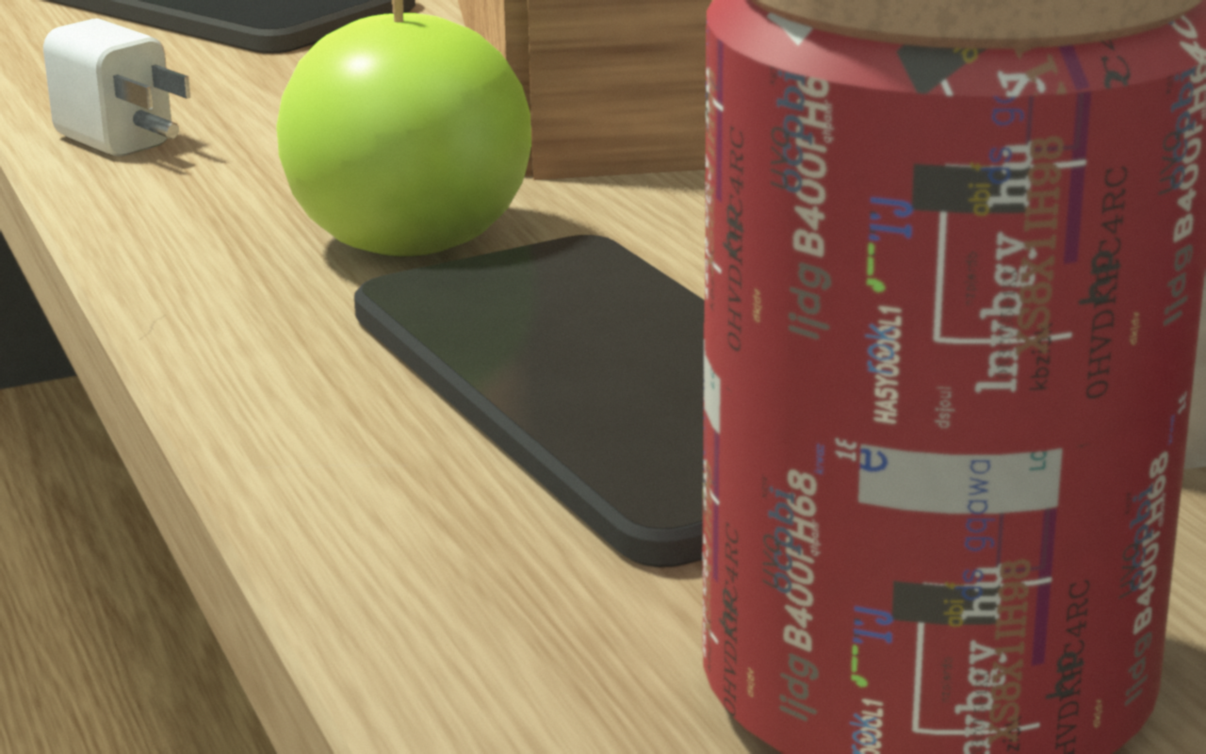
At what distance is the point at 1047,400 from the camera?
31.8 centimetres

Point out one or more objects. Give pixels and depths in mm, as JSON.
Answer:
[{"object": "charger", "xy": [111, 87], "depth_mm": 624}]

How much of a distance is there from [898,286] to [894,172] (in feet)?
0.055

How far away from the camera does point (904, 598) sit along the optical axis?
33.2 cm

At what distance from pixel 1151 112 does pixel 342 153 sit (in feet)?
0.867

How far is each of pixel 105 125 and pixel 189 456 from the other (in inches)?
7.55

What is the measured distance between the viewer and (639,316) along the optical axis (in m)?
0.507

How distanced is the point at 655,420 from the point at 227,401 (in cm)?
9.7

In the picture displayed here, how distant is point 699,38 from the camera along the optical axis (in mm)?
602

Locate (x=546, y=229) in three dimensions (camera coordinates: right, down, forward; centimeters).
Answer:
(-1.5, -3.8, 57.9)

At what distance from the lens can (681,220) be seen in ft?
1.916

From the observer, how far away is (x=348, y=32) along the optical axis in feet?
1.787

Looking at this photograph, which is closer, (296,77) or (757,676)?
(757,676)

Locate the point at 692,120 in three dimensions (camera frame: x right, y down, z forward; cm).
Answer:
(2.4, -7.0, 61.2)

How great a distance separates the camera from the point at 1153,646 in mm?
355

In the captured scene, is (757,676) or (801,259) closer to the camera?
(801,259)

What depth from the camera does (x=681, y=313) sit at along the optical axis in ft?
1.667

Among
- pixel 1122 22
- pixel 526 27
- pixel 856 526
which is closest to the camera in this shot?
pixel 1122 22
